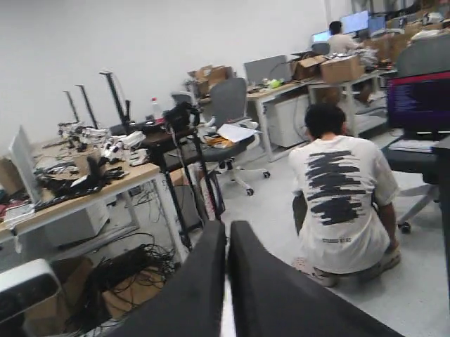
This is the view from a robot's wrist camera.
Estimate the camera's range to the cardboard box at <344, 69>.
It's roughly 331.2 cm from the lens.
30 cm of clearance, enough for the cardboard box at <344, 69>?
Yes
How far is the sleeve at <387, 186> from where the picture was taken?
Roughly 150.6 cm.
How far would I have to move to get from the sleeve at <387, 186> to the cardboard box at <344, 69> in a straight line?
Approximately 208.2 cm.
